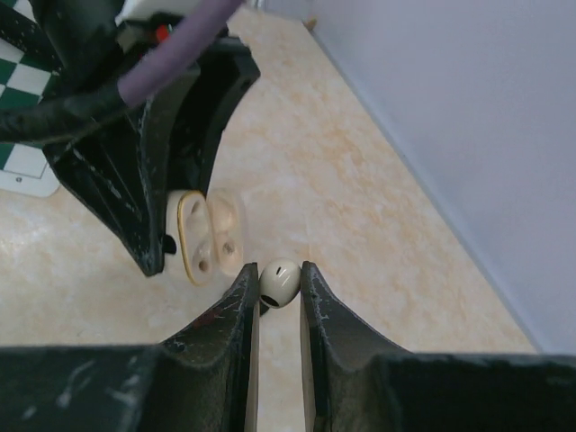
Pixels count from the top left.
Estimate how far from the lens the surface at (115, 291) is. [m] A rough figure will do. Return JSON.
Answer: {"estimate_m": 0.41}
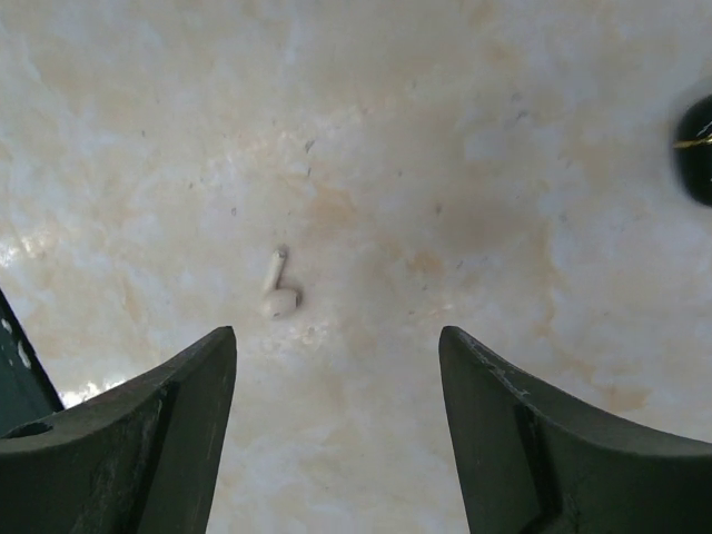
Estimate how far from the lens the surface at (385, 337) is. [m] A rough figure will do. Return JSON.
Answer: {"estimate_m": 0.23}
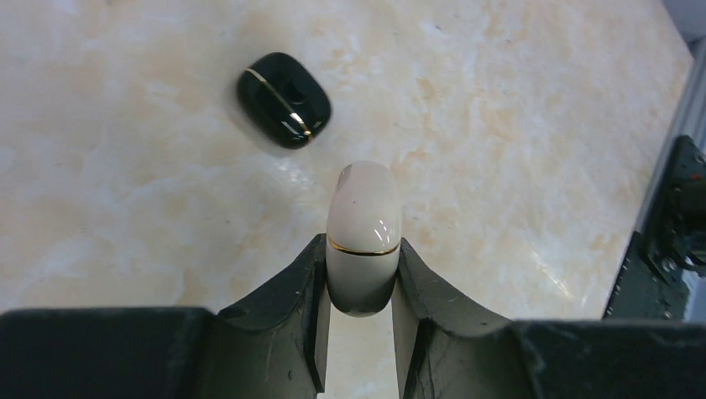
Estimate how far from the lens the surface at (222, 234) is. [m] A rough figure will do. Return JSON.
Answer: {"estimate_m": 0.20}
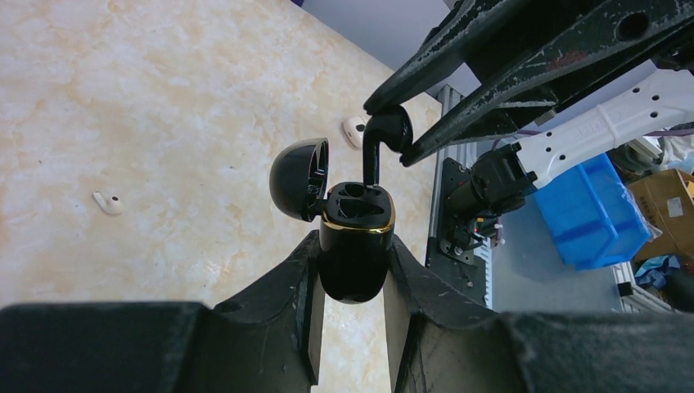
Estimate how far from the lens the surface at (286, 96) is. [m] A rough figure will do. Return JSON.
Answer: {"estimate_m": 0.53}
